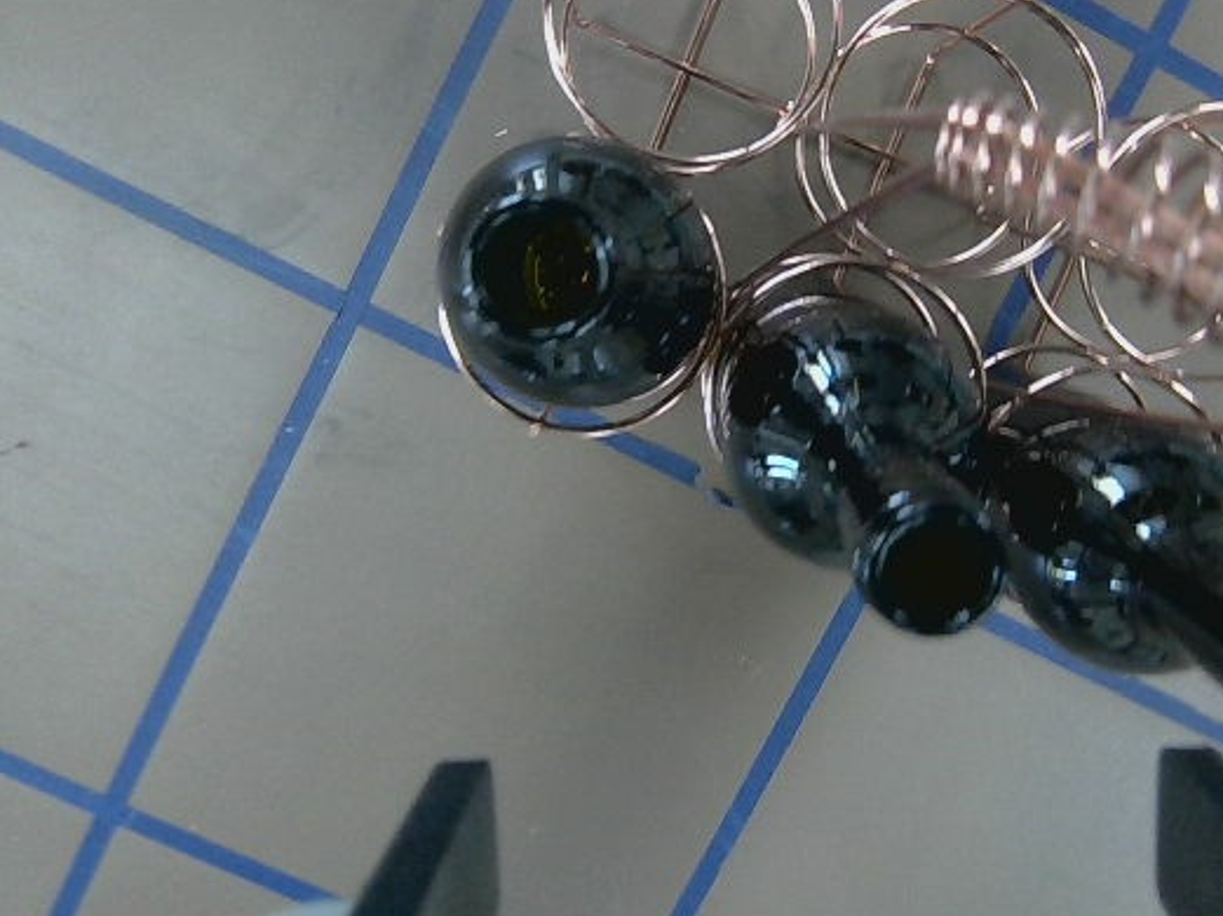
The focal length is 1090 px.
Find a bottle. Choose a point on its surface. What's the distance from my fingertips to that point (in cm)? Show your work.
Where the fingertips would meet: at (819, 779), depth ≈ 16.0 cm
Bottle: at (578, 271), depth ≈ 26.2 cm
Ahead = object depth - fingertip depth = 26.2 - 16.0 = 10.2 cm
Right of the fingertips ≈ -5.1 cm
Down from the fingertips ≈ -8.4 cm
Total distance = sqrt(ahead^2 + right^2 + down^2) = sqrt(10.2^2 + (-5.1)^2 + (-8.4)^2) = 14.2 cm
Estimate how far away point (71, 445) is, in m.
0.435
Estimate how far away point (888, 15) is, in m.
0.426
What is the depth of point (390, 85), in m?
0.422
